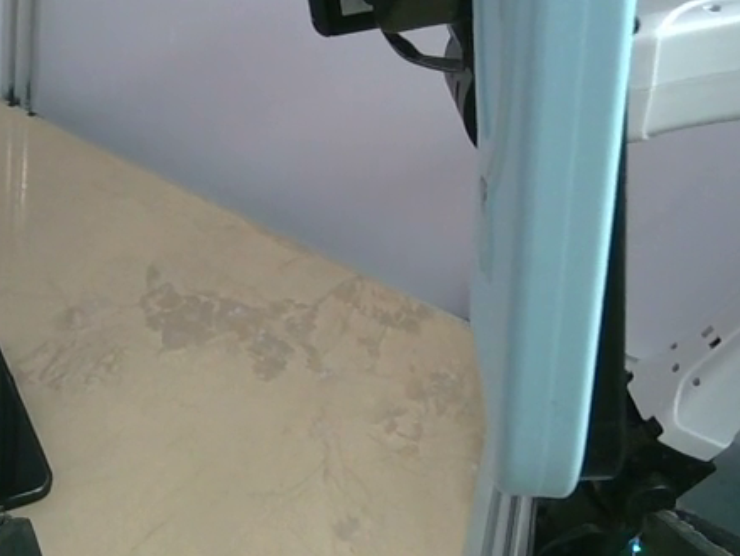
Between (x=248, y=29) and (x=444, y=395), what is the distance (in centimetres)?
45.0

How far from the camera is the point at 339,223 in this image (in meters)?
0.808

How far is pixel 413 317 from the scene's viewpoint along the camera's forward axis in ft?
2.357

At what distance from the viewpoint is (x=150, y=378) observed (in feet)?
1.687

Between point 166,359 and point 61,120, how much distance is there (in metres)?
0.474

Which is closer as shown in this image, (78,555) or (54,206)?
(78,555)

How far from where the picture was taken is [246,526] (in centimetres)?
43.8

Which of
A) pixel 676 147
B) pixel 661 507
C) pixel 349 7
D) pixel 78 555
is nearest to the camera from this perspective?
pixel 349 7

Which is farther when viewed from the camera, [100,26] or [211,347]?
[100,26]

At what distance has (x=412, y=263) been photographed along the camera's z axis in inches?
31.84

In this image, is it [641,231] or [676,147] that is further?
[641,231]

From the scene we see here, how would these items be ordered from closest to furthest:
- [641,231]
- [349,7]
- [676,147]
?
[349,7] → [676,147] → [641,231]

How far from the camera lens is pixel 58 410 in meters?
0.458

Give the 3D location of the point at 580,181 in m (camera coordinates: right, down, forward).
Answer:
(0.026, -0.012, 0.083)

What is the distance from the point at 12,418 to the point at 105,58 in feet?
1.715

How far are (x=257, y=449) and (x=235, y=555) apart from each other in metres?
0.093

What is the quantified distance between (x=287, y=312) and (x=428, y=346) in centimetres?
15.3

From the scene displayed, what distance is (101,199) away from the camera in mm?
691

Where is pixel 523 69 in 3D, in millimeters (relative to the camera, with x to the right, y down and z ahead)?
(18, -24, 80)

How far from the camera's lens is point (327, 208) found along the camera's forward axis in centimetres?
80.4

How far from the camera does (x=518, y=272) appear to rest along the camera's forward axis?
87 millimetres

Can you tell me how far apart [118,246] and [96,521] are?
0.307m

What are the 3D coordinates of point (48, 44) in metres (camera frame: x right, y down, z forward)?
(-0.399, -0.289, 0.805)
